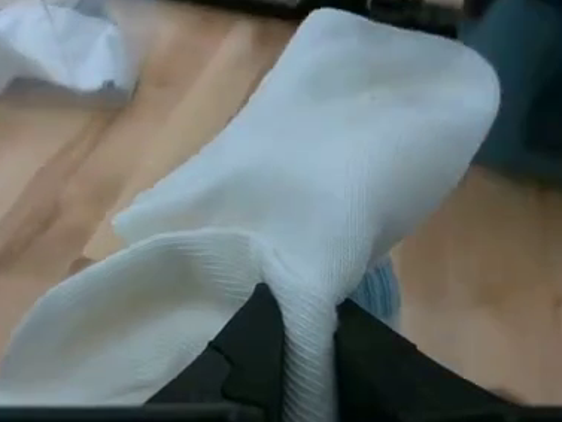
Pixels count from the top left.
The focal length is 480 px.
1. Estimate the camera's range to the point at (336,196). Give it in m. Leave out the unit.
0.105
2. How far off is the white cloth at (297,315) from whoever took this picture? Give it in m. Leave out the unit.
0.087
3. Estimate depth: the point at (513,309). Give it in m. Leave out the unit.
0.273
